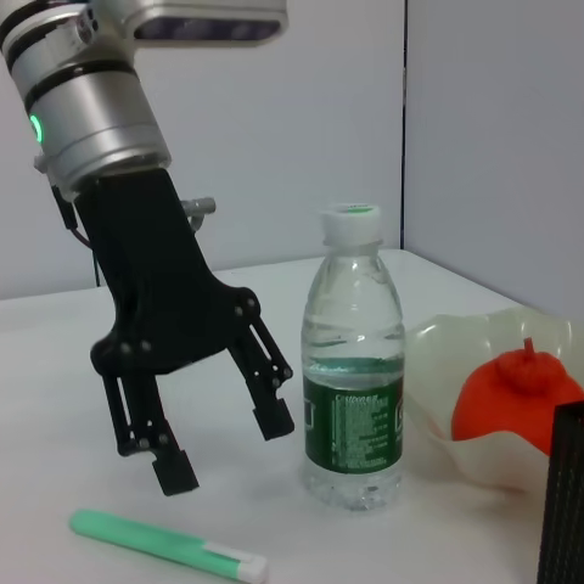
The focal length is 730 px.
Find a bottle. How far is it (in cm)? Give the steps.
Location: (354, 366)
Opposite edges: (352, 205), (352, 509)
Apparent size = 509 − 205 = 304 px
True size ≈ 17.7 cm
Distance = focal length × true size / apparent size = 730 × 17.7 / 304 = 42.5 cm
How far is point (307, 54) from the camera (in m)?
0.863
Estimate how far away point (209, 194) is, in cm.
88.3
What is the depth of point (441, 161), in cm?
86.8
